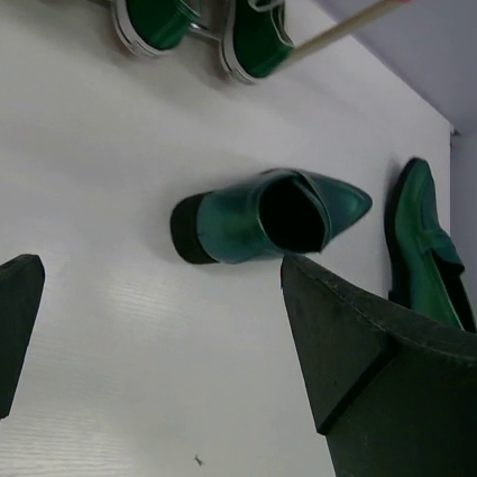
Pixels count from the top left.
end effector lateral offset to the loafer near [276, 213] ... right: 11 cm
axial distance tip to the loafer near [276, 213] ... 21 cm
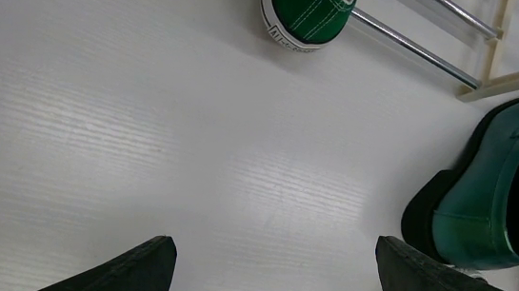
end effector lateral offset to the loafer near [487, 215] ... right: 17 cm
axial distance tip to the loafer near [487, 215] ... 10 cm
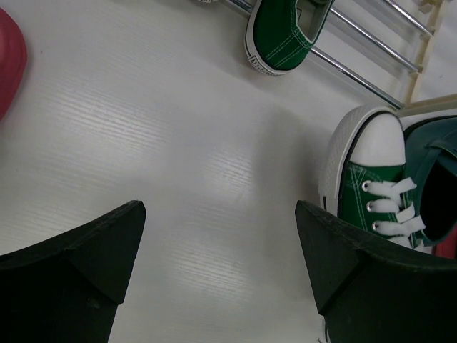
end effector lateral offset to the red-pink flip-flop near [13, 50] ... left: 18 cm
axial distance tip to the red-pink flip-flop near [13, 50] ... 15 cm
